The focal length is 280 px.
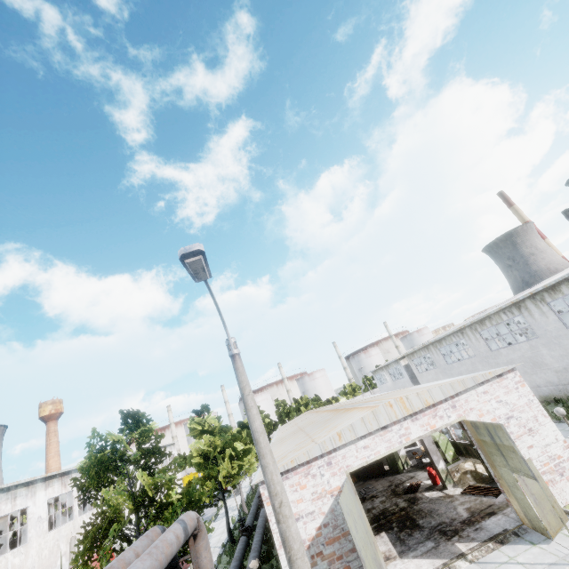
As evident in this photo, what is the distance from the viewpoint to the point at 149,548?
21.4ft

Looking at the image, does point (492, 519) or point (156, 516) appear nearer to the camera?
point (156, 516)

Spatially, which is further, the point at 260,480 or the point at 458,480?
the point at 458,480

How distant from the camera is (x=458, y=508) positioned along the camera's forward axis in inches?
536

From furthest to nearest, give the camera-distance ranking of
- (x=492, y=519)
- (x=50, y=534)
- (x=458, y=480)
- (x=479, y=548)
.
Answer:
1. (x=50, y=534)
2. (x=458, y=480)
3. (x=492, y=519)
4. (x=479, y=548)

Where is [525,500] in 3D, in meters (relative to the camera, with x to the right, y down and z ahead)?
(8.58, 7.66, 10.11)

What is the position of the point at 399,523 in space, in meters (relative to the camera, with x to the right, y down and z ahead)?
(5.87, 12.17, 14.50)

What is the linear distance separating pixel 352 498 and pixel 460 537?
5461 millimetres

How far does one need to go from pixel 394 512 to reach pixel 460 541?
5182mm

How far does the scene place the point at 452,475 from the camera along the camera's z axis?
55.9ft

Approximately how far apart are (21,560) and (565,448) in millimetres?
37280

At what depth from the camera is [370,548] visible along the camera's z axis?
9.61m

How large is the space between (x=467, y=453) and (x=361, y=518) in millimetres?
12956

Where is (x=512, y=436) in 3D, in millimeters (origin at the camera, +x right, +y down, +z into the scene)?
(9663, 6423, 12055)

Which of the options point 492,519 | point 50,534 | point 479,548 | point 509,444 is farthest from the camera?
point 50,534

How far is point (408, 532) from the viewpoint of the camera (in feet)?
43.8

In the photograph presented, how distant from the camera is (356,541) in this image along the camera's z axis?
8.69 m

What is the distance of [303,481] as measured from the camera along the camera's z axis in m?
11.4

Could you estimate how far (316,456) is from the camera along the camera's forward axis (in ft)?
38.5

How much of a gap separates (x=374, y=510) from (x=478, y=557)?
779 cm

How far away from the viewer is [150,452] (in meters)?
10.8

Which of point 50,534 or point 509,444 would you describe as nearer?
point 509,444

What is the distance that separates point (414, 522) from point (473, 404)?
22.4 feet
